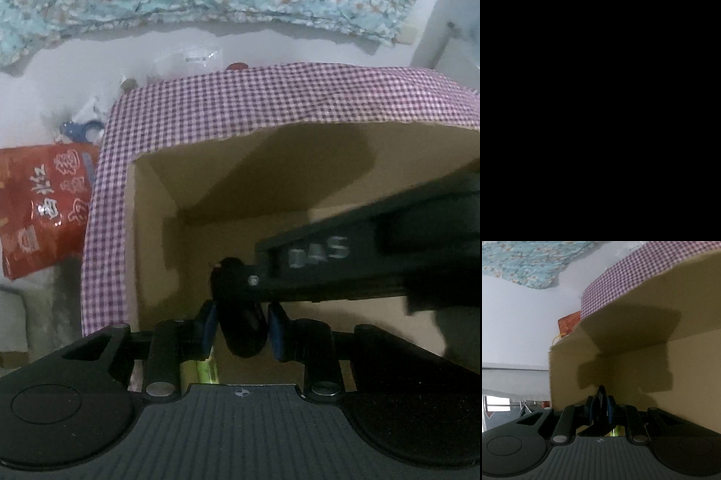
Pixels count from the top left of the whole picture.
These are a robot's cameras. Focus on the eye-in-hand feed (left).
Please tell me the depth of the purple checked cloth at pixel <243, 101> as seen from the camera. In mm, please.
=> The purple checked cloth at pixel <243, 101> sits about 285 mm away.
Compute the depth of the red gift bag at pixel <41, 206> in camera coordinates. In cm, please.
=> 48.0 cm, roughly.
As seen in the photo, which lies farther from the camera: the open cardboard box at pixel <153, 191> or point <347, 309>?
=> Point <347, 309> is the more distant one.
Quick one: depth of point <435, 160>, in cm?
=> It's 17.6 cm away.
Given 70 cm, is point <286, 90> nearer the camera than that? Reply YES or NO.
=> YES
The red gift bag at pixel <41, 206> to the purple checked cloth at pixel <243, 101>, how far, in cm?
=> ~47.5 cm
